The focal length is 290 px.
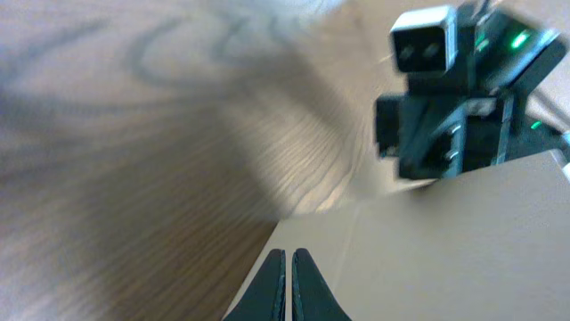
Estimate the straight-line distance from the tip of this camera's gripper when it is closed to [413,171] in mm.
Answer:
142

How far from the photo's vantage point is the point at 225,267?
0.249 m

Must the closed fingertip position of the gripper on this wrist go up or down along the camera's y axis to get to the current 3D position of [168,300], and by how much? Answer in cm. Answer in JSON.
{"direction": "down", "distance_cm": 6.5}

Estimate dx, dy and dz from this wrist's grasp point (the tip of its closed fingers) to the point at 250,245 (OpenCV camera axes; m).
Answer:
(-0.034, 0.048, 0.183)

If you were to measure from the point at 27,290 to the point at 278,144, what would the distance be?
26.1 centimetres

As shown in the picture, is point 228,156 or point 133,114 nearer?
point 133,114

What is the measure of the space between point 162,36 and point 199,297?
0.230 m

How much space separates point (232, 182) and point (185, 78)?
0.109 m

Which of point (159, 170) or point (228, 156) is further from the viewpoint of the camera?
point (228, 156)

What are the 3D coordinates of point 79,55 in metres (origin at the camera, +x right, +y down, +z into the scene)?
(-0.147, -0.074, 0.203)

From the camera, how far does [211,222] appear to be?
0.820ft

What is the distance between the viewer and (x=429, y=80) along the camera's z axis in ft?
0.777

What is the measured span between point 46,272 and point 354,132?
0.506 m

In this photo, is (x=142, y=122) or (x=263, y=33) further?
(x=263, y=33)

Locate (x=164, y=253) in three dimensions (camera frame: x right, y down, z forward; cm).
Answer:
(-9.0, 6.8, 21.0)

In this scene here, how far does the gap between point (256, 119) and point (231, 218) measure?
125 mm

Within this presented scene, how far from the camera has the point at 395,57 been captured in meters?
0.233

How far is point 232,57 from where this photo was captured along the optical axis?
0.338 metres

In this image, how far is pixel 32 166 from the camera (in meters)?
0.165

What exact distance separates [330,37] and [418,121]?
47.1cm

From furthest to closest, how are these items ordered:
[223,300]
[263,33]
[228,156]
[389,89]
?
1. [389,89]
2. [263,33]
3. [228,156]
4. [223,300]

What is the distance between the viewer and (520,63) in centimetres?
24.5

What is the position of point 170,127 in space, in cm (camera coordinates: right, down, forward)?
(-9.9, -2.9, 24.5)

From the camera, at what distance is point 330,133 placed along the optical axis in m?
0.486

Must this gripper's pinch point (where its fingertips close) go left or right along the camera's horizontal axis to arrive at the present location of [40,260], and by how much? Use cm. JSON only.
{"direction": "left", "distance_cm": 13.4}

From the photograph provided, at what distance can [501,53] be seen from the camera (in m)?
0.247

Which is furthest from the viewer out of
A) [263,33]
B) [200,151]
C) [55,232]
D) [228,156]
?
[263,33]
